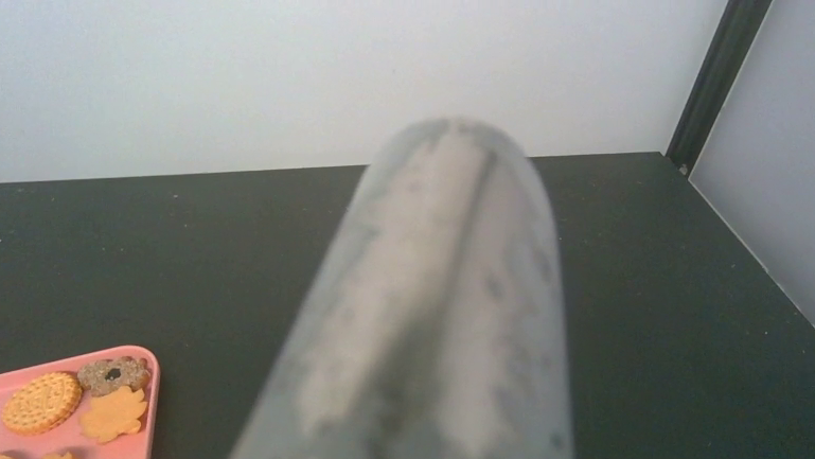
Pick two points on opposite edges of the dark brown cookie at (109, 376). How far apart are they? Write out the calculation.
Real size ≈ 5.0 cm
Edges: (79, 381), (147, 370)
Size in the image = √((147 − 79)² + (381 − 370)²) = 69 px
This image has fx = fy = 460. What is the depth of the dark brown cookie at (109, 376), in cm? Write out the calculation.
Distance = focal length × real size ÷ size in the image = 460 × 5.0 ÷ 69 = 33.3 cm
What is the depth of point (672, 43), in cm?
53.1
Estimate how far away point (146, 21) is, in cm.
46.9
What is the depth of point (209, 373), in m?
0.36
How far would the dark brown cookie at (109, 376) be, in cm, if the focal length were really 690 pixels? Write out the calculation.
Distance = focal length × real size ÷ size in the image = 690 × 5.0 ÷ 69 = 50.0 cm
